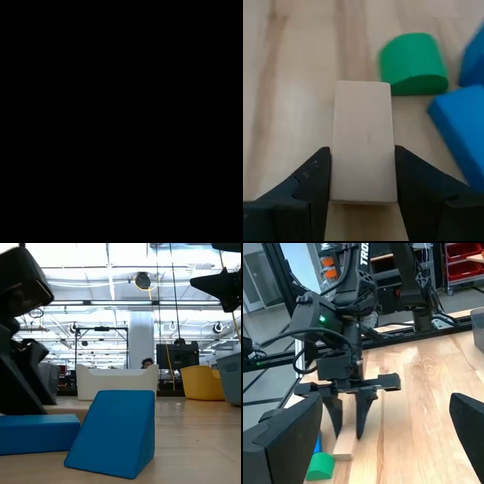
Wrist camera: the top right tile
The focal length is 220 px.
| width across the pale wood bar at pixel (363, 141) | 3 cm |
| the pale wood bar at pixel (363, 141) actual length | 6 cm |
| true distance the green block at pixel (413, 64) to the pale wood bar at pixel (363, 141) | 4 cm |
